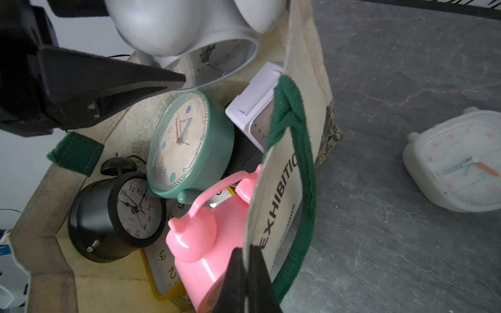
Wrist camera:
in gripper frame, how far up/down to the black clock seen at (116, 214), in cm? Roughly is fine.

down: 4 cm

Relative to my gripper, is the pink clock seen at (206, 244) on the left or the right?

left

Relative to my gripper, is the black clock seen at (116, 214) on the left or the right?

left

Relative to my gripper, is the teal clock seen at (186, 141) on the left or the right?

left

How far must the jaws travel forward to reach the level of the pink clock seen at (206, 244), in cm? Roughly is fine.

2 cm

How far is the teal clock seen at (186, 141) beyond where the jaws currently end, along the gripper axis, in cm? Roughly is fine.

12 cm

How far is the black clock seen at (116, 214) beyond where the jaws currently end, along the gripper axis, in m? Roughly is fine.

0.07 m

